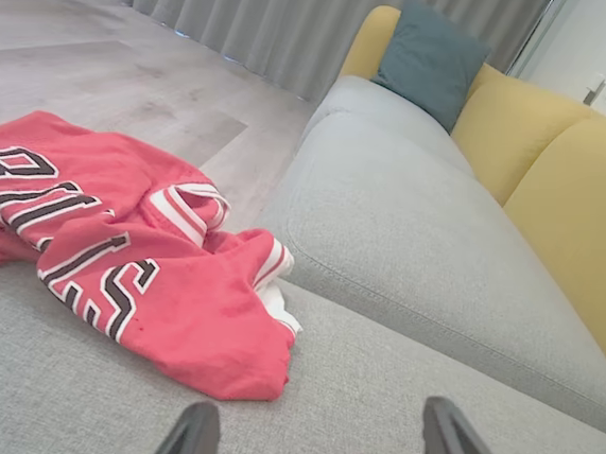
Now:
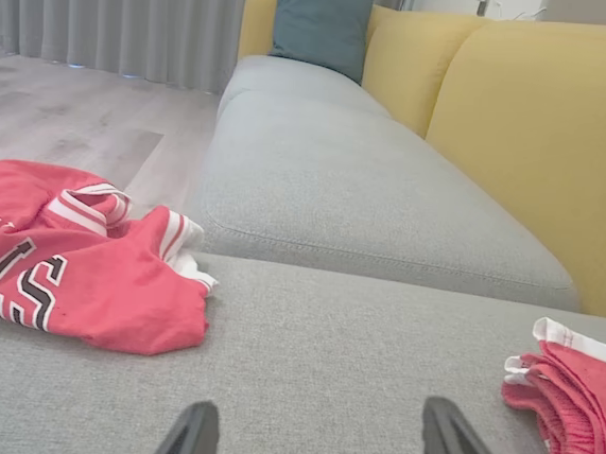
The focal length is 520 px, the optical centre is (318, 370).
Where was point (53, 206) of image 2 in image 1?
[156, 199]
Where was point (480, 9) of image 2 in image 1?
[588, 98]
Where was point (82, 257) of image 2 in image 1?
[174, 267]
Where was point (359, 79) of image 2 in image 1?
[450, 129]
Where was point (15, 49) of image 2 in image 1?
[129, 0]
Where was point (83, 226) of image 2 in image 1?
[182, 231]
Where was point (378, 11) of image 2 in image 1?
[486, 69]
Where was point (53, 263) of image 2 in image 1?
[144, 267]
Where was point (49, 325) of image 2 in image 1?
[123, 337]
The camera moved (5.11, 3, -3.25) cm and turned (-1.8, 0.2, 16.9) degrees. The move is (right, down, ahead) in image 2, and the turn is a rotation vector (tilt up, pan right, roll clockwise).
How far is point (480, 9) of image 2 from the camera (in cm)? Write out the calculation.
Same point in image 1: (588, 98)
Lens distortion: too large to triangulate
Estimated depth ~ 206.0 cm
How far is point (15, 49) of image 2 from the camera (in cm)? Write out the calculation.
Same point in image 1: (129, 0)
Lens distortion: too large to triangulate
Estimated depth ~ 317.5 cm
